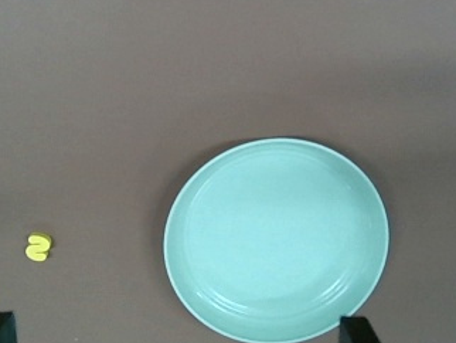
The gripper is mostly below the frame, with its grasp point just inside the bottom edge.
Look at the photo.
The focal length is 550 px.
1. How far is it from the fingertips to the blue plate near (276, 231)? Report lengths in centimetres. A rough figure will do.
34 cm
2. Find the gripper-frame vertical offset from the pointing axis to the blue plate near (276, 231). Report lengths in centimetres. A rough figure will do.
7 cm down
